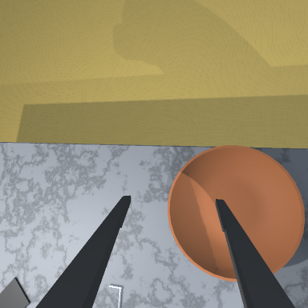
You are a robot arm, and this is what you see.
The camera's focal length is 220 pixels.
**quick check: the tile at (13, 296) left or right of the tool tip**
left

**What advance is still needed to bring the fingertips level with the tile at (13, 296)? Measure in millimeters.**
85

